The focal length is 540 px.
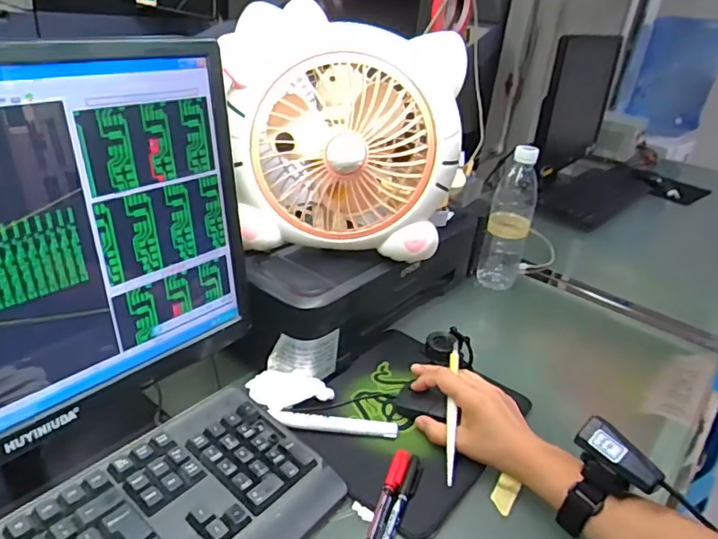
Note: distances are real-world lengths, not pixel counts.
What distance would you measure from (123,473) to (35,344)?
13.52 inches

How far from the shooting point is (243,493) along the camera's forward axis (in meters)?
0.45

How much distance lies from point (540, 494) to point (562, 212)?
94.4cm

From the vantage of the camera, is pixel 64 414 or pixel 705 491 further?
pixel 705 491

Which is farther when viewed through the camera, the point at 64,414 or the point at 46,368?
the point at 46,368

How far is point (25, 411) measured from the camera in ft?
1.39

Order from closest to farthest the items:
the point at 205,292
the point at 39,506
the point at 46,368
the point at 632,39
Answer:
the point at 39,506, the point at 205,292, the point at 46,368, the point at 632,39

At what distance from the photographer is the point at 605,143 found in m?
1.92

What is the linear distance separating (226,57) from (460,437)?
0.45 m

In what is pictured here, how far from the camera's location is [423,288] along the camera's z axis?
0.85 meters

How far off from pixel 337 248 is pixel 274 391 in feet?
0.59

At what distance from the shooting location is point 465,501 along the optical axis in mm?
513

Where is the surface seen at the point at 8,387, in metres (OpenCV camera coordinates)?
(-0.413, 0.139, 0.636)

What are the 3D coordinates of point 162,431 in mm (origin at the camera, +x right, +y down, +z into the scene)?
(-179, 147, 491)

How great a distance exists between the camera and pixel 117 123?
429 mm

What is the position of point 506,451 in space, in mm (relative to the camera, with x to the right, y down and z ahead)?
(143, 176, 521)

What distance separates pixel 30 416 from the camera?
42.4cm

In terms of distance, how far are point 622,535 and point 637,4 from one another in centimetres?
181.3

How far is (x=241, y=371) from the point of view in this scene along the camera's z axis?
0.63m

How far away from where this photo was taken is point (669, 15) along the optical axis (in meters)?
1.74

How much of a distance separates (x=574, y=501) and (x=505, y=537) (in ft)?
0.23

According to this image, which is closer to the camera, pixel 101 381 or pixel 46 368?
pixel 101 381

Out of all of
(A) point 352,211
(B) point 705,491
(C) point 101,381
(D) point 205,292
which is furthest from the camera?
(B) point 705,491
